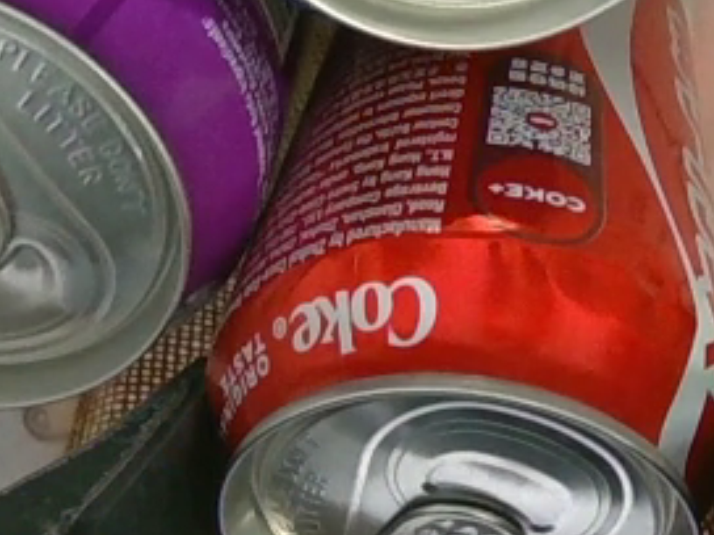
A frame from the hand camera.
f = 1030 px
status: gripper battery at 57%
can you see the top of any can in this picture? yes, metal can tops are visible.
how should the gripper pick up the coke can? grip its sides gently, don't crush it
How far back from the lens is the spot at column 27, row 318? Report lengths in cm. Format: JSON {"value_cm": 12.2}
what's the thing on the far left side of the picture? it's a purple drink can with a silver top.
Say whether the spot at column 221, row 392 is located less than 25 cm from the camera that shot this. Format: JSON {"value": true}
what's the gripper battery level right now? the gripper battery is at 57%.
